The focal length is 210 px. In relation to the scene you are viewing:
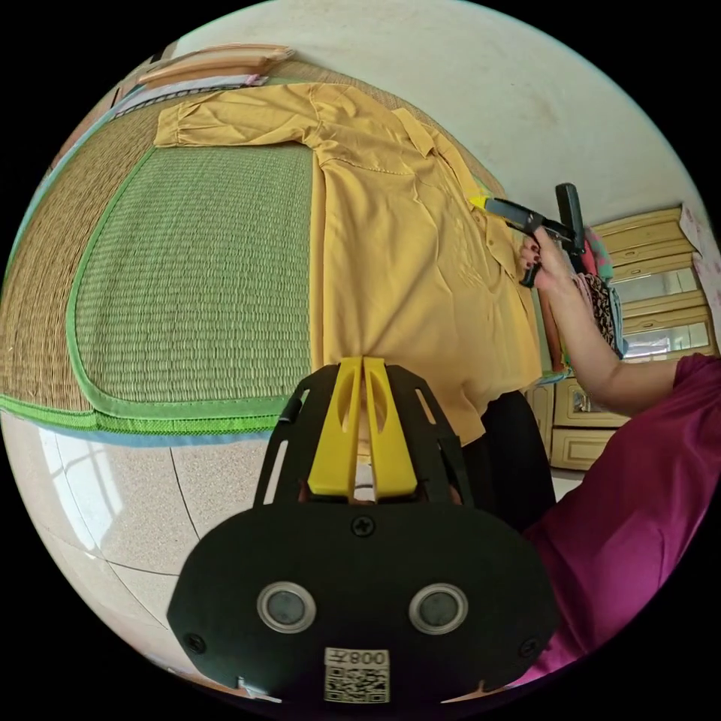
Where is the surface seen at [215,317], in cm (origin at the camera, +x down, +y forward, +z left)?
(-4.2, 15.0, 12.3)

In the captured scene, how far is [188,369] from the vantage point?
0.135m

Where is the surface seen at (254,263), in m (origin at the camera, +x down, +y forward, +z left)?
(-0.097, 0.170, 0.101)

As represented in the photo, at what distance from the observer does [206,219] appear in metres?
0.144

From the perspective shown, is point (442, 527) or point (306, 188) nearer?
point (442, 527)

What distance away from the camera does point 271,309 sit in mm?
176

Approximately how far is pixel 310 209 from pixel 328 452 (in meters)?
0.259

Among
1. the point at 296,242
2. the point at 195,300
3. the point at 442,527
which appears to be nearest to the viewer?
the point at 442,527

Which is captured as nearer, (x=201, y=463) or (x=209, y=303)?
(x=209, y=303)

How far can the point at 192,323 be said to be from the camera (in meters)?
0.139

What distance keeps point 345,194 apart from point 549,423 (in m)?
2.296

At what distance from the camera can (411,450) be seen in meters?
0.073

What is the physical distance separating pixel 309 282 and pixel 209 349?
0.369 feet

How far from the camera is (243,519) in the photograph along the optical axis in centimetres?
4.5

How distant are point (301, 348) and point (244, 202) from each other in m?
0.178

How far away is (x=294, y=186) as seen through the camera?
0.646 feet

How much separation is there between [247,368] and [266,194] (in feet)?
0.655

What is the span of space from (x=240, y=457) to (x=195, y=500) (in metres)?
0.268

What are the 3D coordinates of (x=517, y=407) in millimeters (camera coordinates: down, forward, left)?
(86, 382, -335)

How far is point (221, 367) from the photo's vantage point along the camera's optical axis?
149 millimetres

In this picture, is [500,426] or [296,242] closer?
[296,242]

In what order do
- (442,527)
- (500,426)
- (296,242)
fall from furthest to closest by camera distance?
1. (500,426)
2. (296,242)
3. (442,527)

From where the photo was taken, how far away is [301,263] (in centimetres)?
19.5
